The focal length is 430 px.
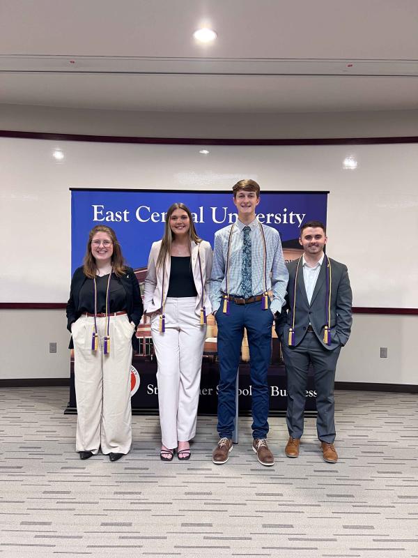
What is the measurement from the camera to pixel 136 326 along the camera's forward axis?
125 inches

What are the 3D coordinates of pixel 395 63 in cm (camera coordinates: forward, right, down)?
(362, 156, -181)

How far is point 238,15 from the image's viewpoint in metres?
2.97

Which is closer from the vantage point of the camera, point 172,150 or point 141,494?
point 141,494

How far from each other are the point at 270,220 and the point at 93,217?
177 centimetres

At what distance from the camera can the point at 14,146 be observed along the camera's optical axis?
186 inches

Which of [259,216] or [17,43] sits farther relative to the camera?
[259,216]

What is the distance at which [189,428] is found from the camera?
313 cm

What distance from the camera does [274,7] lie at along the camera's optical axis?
286 centimetres

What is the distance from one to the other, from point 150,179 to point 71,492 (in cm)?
326

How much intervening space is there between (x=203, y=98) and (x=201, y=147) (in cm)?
56

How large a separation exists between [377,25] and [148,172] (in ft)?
8.64

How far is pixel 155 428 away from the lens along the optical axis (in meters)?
3.67

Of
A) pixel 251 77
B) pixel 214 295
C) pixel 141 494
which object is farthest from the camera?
pixel 251 77

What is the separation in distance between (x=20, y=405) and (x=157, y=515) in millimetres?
2458

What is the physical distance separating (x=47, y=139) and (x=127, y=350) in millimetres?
2895

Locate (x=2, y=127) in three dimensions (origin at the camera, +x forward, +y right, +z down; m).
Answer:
(4.73, -2.26, -1.65)

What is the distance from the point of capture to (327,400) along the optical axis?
310 centimetres

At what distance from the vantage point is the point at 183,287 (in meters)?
3.10

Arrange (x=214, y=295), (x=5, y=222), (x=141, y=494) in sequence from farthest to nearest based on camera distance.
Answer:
(x=5, y=222) → (x=214, y=295) → (x=141, y=494)

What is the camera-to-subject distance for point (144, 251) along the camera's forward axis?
4.30 metres

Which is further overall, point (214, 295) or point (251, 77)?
point (251, 77)

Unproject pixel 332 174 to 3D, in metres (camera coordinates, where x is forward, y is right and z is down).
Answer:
(4.84, 1.38, -1.17)
